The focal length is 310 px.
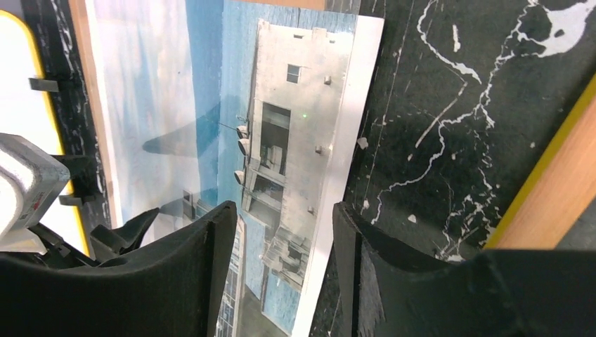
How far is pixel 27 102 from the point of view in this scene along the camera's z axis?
1.152 feet

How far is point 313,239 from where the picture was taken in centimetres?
20.3

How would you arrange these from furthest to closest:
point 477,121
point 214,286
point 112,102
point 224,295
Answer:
point 112,102 → point 224,295 → point 477,121 → point 214,286

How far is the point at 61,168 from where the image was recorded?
170mm

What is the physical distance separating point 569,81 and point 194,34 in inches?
8.44

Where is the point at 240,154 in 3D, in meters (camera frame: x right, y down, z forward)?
(-0.042, -0.013, 0.222)

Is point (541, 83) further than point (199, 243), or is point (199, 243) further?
point (541, 83)

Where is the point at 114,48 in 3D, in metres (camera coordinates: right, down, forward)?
(-0.173, -0.116, 0.284)

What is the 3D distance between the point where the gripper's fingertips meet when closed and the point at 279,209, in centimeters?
6.5

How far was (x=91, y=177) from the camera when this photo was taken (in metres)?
0.417

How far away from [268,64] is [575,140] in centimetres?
15.1

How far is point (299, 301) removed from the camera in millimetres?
227

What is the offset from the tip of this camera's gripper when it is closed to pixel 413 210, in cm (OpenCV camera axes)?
(6.9, 0.3, 1.1)

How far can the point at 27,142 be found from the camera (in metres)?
0.167

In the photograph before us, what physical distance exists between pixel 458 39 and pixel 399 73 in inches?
1.09

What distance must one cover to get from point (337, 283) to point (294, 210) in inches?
2.23

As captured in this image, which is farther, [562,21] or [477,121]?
[477,121]

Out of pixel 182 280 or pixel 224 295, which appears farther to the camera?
pixel 224 295

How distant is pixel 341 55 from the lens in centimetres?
15.8

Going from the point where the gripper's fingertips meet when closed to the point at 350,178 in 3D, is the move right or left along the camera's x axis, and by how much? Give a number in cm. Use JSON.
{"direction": "right", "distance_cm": 3.8}

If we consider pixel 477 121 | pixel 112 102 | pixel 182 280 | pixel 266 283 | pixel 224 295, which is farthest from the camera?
pixel 112 102

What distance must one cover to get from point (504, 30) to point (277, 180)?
14.3cm

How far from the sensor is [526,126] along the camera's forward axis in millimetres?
123

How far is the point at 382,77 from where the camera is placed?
152mm

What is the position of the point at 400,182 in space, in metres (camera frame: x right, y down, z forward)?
(0.054, 0.006, 0.161)

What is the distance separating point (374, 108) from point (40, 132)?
1.350 ft

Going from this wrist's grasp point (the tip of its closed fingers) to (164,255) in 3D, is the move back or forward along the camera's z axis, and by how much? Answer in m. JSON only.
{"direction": "back", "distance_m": 0.070}
